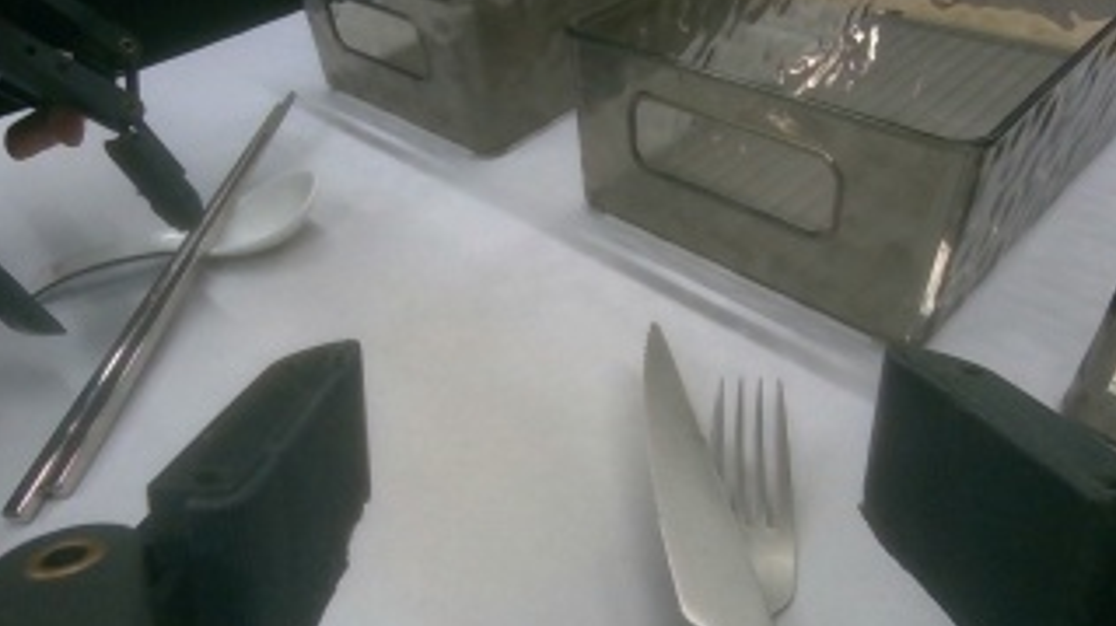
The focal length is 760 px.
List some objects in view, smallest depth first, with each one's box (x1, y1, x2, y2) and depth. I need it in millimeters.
metal chopstick: [3, 94, 294, 521]; 262 mm
spoon: [35, 171, 315, 297]; 334 mm

